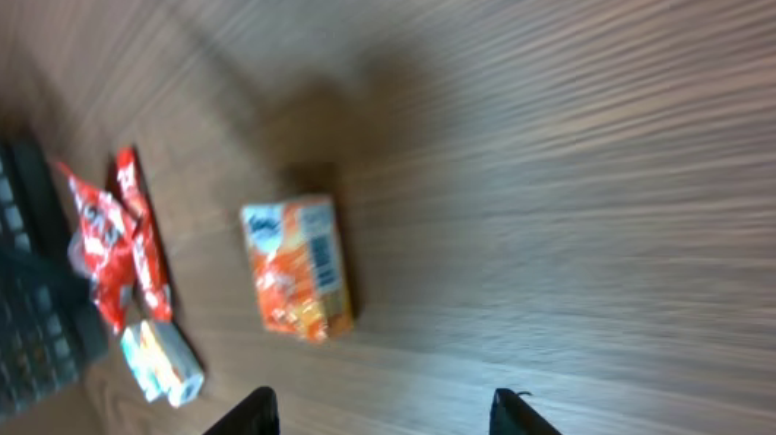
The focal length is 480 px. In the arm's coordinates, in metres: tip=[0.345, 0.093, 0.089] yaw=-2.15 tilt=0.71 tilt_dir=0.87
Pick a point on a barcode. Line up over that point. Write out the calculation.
Barcode: pixel (322, 253)
Spot straight below the gripper: (571, 263)
Error right in the picture ≈ -0.120 m
Error up in the picture ≈ -0.025 m (measured in the arm's xy plane; from this camera angle, the point appears above the landing spot)
Picture right, in the arm's axes = (cos(yaw), sin(yaw)) = (cos(-2.15), sin(-2.15)) = (-0.547, -0.837)
Picture up, in the arm's axes = (-sin(yaw), cos(yaw)) = (0.837, -0.547)
Move = error right * picture right + error up * picture up = -0.120 * (-0.547, -0.837) + (-0.025) * (0.837, -0.547) = (0.045, 0.114) m
New position = tip + move = (0.345, 0.093) + (0.045, 0.114) = (0.390, 0.207) m
Distance to move = sqrt(0.045^2 + 0.114^2) = 0.123 m
Lined up before moving (within 0.02 m)? 0.123 >= 0.02, so no
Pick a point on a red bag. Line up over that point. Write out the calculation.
Red bag: pixel (146, 247)
Spot straight below the gripper: (571, 263)
Error right in the picture ≈ -0.355 m
Error up in the picture ≈ -0.085 m (measured in the arm's xy plane; from this camera angle, the point appears above the landing spot)
Picture right, in the arm's axes = (cos(yaw), sin(yaw)) = (cos(-2.15), sin(-2.15)) = (-0.547, -0.837)
Picture up, in the arm's axes = (-sin(yaw), cos(yaw)) = (0.837, -0.547)
Move = error right * picture right + error up * picture up = -0.355 * (-0.547, -0.837) + (-0.085) * (0.837, -0.547) = (0.123, 0.344) m
New position = tip + move = (0.345, 0.093) + (0.123, 0.344) = (0.468, 0.437) m
Distance to move = sqrt(0.123^2 + 0.344^2) = 0.365 m
Lined up before moving (within 0.02 m)? 0.365 >= 0.02, so no
